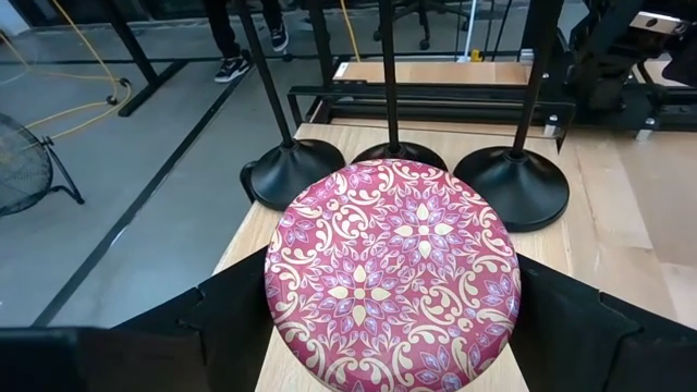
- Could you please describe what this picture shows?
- A round pink object with a cream and purple floral pattern is held between black gripper fingers above a light wooden surface, with three black stands behind it and a grey floor with a fan and yellow cables to the left.
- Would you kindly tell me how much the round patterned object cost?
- I can't tell its price from the photo.
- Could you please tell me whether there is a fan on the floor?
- Yes, there is a fan on the floor at the left.
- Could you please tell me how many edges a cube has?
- Twelve edges.
